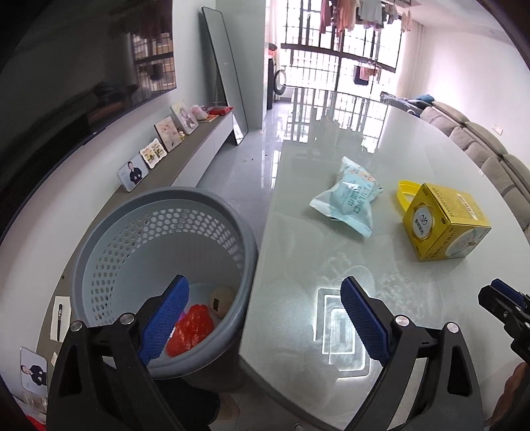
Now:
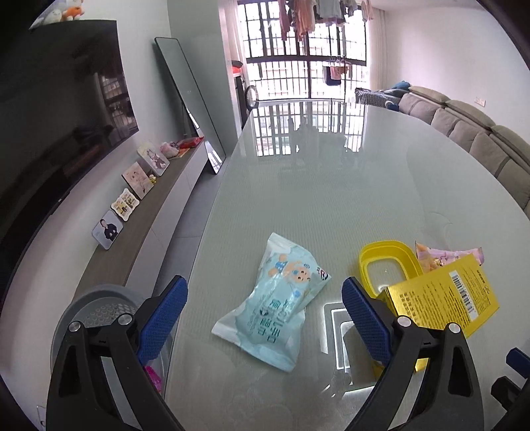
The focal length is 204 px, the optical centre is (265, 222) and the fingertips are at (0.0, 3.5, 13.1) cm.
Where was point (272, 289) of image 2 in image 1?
[355, 179]
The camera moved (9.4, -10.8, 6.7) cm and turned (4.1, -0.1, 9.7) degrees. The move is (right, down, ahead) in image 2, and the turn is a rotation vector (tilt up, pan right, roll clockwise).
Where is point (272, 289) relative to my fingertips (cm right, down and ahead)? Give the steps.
In image 1: (355, 179)
Lens distortion: too large to triangulate
Depth by eye: about 16.0 cm
Right of the camera: about 0.6 cm
Down from the camera: about 5.5 cm
From the fingertips = (right, down, depth) - fingertips = (0.6, 5.5, 16.0) - (0.0, 3.5, 13.1) = (0.6, 2.0, 2.9) cm
Between the fingers? no
